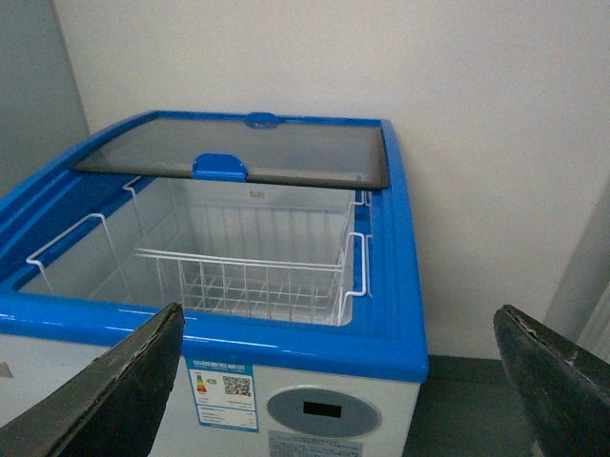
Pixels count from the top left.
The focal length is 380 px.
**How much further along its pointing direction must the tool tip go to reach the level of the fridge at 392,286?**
Around 22.9 cm to go.

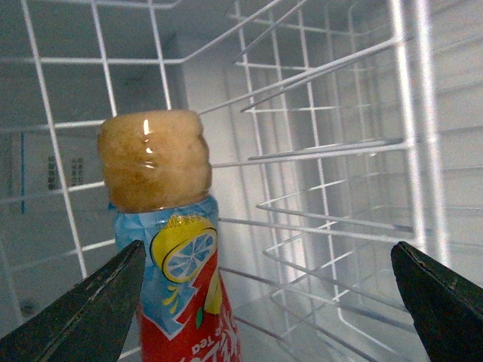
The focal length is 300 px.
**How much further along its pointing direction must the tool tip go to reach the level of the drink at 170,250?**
Around 3.5 cm to go.

